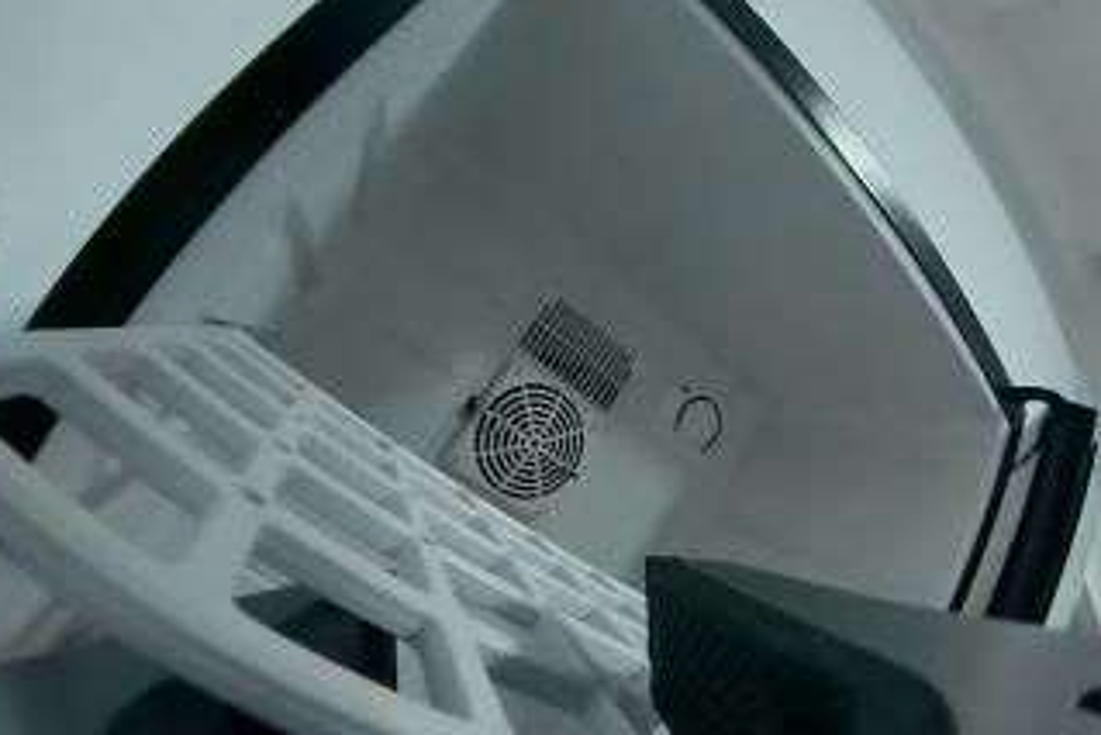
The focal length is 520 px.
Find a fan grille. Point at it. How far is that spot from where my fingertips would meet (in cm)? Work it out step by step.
Where the fingertips would meet: at (550, 539), depth ≈ 11.0 cm
Fan grille: at (526, 443), depth ≈ 34.7 cm
Forward = object depth − fingertip depth = 34.7 − 11.0 = 23.7 cm
Right of the fingertips ≈ 0.0 cm
Down from the fingertips ≈ 4.4 cm
Distance = √(forward² + right² + down²) = √(23.7² + 0.0² + 4.4²) = 24.1 cm
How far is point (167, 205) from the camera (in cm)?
11.3
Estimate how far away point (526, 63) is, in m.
0.244
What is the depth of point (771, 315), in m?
0.307
